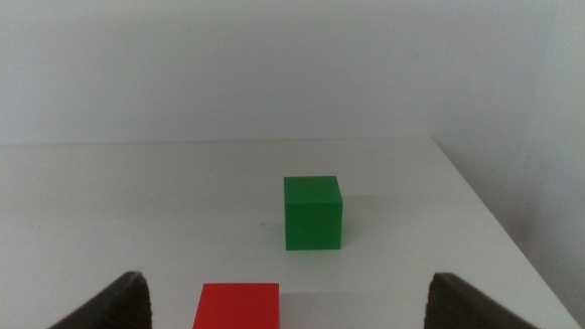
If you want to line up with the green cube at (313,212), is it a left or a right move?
Going by the photo, right.
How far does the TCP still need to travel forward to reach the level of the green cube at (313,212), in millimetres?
263mm.
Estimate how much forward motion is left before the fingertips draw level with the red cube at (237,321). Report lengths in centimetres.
The red cube at (237,321) is 12.3cm ahead.
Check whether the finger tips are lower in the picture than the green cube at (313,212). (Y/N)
Y.
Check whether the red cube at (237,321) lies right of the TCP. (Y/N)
N
